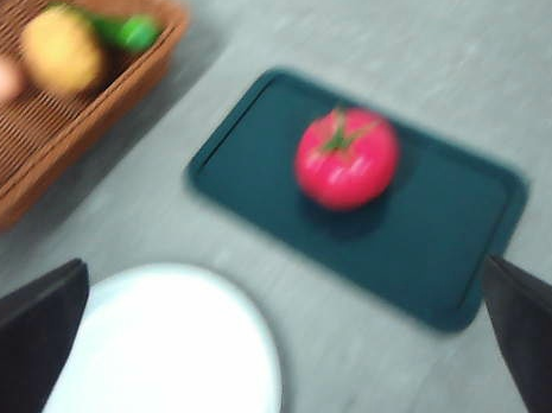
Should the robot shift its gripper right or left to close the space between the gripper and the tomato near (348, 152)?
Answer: right
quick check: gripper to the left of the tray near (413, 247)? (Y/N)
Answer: Y
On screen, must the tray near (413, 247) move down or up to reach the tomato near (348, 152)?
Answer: up
